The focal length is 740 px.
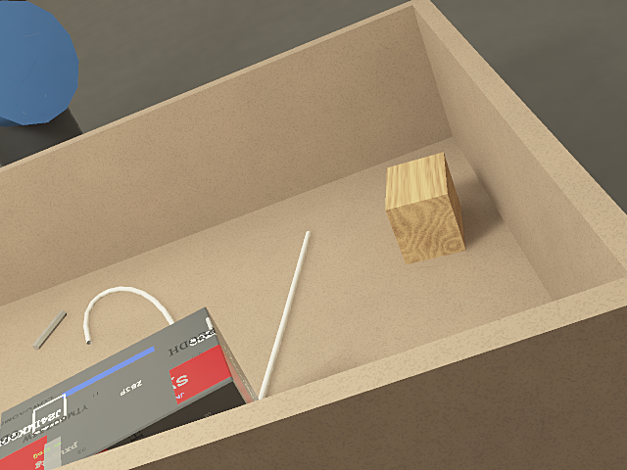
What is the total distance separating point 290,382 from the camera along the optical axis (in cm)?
44.2

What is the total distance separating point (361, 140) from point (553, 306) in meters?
0.390

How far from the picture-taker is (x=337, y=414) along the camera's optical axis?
0.810ft

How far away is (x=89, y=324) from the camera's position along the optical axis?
1.927 feet

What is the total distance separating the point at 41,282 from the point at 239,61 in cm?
50.9

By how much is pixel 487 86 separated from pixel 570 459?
0.680 feet

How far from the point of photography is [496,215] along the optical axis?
1.658 feet

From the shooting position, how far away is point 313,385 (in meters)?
0.254

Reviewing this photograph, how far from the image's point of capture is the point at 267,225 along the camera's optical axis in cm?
61.3

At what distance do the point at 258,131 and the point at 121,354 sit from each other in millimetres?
282

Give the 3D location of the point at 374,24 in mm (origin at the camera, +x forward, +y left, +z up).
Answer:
(570, -47, 162)

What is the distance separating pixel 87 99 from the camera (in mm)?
1206

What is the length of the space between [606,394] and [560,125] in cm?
36.7

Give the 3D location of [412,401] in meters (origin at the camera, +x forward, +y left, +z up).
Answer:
(0.246, -0.033, -0.056)

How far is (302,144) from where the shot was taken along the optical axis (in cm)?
61.6

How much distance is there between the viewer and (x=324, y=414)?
24.7 cm

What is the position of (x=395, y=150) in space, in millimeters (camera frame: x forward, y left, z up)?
(625, -69, 72)
